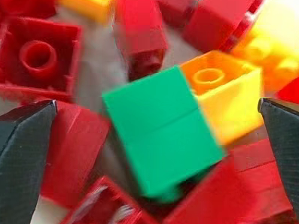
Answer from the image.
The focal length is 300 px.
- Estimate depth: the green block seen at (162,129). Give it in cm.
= 10.4
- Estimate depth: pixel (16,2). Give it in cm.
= 11.9
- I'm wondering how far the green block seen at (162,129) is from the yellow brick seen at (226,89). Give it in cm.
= 3.1
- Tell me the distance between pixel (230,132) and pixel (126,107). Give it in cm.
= 4.3
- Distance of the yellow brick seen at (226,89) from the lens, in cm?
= 11.4
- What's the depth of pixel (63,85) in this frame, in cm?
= 12.6
